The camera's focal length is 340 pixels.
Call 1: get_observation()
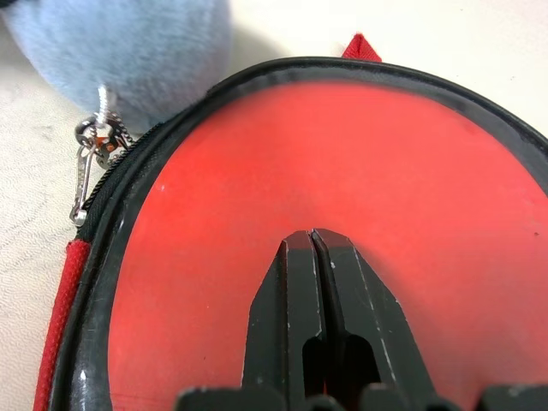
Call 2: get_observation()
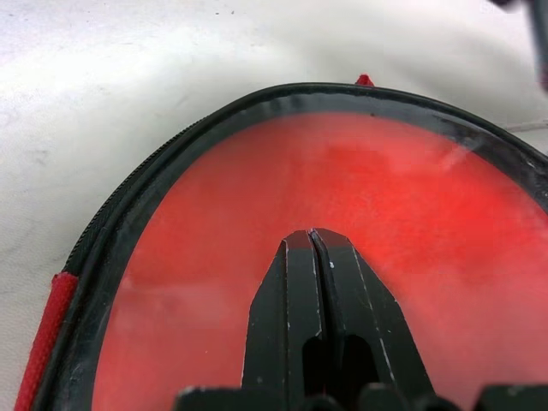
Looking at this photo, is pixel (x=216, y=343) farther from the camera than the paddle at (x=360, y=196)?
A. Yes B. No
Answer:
B
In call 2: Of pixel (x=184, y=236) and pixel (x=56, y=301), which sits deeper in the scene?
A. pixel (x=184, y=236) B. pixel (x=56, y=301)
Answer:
A
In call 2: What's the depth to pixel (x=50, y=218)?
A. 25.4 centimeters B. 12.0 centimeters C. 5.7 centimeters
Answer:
B
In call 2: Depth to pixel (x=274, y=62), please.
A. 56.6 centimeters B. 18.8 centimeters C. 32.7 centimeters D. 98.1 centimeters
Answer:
B
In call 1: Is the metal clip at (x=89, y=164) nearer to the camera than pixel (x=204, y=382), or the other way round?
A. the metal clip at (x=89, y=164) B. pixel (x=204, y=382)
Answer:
B
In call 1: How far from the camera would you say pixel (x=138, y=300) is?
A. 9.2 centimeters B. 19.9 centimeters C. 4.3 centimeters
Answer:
A
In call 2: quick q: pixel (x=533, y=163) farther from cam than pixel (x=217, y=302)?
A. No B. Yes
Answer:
B
